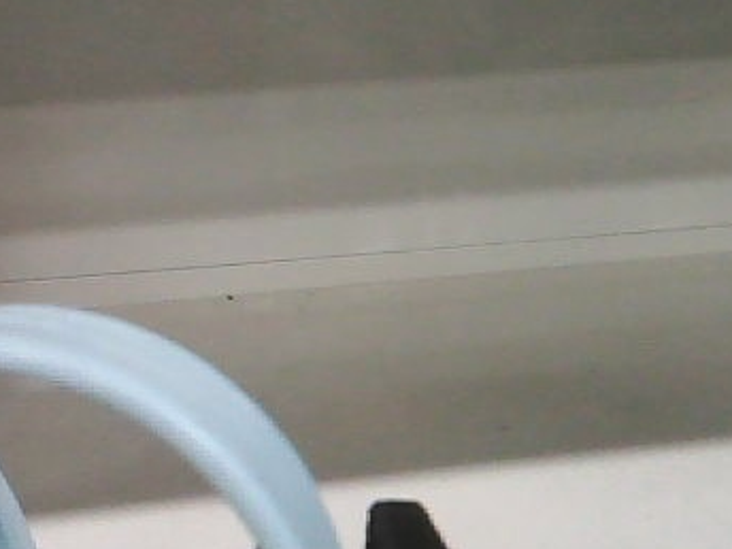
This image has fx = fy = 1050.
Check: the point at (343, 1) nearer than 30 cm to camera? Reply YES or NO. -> NO
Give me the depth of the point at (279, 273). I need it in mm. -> Around 639 mm.
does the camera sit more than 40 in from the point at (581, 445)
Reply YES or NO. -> NO
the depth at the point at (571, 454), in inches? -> Its depth is about 19.1 in.
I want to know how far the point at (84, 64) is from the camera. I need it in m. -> Somewhere near 0.570 m.
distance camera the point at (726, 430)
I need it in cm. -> Around 50.4 cm.
